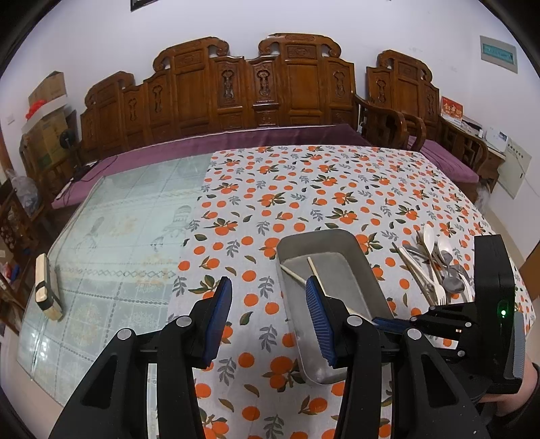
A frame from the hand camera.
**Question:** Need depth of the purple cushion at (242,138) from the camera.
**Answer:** 103.8 cm from the camera.

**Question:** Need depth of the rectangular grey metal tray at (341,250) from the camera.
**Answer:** 33.0 cm from the camera.

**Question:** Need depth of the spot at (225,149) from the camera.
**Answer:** 93.8 cm from the camera.

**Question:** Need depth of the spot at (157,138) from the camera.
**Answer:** 116.4 cm from the camera.

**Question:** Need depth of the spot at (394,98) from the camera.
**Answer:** 104.6 cm from the camera.

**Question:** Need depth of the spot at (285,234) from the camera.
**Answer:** 37.4 cm from the camera.

